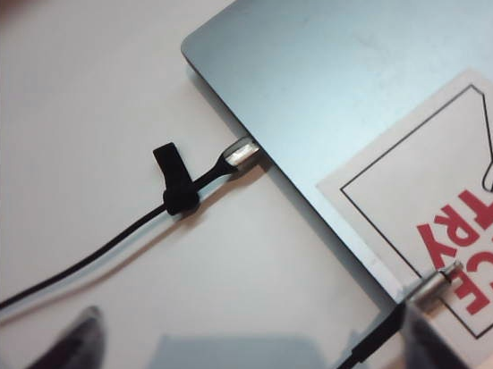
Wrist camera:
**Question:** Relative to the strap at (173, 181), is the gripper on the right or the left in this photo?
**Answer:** Right

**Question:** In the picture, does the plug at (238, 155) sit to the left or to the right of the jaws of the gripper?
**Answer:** Left

